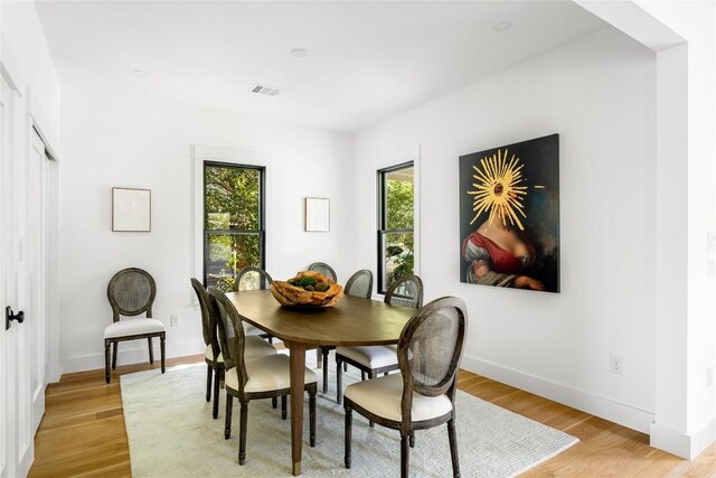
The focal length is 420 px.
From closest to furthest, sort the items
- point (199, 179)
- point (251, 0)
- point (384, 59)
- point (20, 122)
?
point (20, 122) → point (251, 0) → point (384, 59) → point (199, 179)

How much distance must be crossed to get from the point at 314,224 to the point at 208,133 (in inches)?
65.8

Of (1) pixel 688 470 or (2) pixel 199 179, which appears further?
(2) pixel 199 179

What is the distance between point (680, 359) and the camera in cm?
245

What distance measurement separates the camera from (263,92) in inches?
163

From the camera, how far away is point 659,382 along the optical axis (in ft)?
8.35

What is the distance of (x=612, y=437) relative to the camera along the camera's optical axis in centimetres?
268

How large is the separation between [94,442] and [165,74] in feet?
9.62

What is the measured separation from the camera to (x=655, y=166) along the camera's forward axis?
8.82 ft

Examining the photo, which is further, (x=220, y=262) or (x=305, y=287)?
(x=220, y=262)

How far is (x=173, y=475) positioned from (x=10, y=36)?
2382mm

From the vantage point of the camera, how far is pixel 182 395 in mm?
3342

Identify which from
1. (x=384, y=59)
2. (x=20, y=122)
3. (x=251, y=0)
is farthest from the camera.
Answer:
(x=384, y=59)

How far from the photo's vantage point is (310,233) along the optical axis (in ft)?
17.8

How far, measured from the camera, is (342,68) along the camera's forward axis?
3604mm

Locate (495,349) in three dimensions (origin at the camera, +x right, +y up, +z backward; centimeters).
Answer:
(126, -101, -382)

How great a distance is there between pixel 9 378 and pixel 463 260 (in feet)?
11.1

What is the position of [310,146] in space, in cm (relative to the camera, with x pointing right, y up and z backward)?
(-62, 121, -545)

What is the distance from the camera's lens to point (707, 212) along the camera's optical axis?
8.52 ft

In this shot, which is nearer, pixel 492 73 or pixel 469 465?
pixel 469 465

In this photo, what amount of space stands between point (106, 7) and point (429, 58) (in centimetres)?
231

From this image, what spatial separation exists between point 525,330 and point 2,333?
11.4 feet

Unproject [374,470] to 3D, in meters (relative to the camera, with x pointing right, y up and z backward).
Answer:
(0.09, -1.25, -2.26)
